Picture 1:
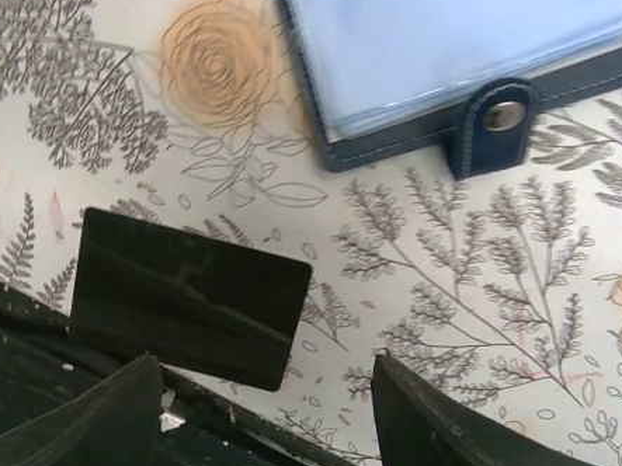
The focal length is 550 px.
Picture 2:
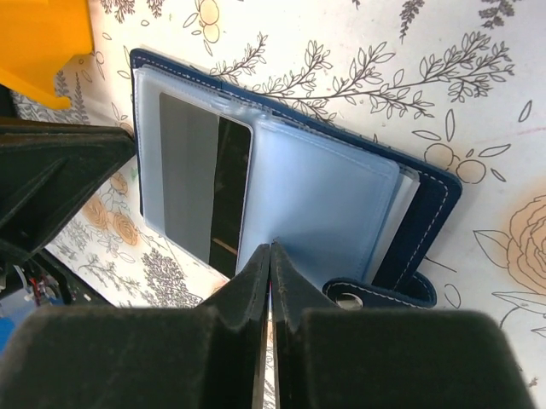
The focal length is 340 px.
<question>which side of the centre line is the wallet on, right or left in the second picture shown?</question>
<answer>right</answer>
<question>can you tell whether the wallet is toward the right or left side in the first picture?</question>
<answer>right</answer>
